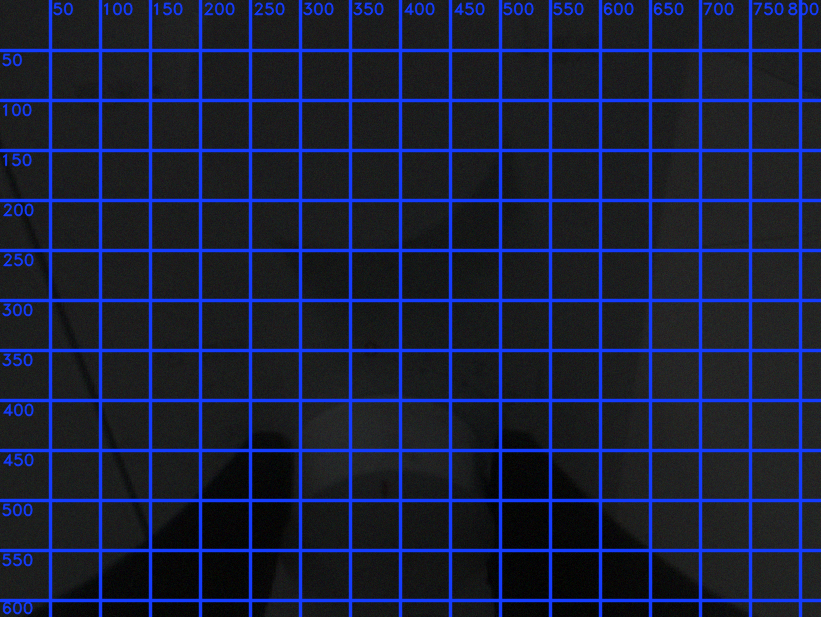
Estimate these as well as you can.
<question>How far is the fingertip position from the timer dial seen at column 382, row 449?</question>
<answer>0.6 inches.</answer>
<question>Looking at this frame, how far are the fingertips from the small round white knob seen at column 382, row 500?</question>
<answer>0.5 inches.</answer>
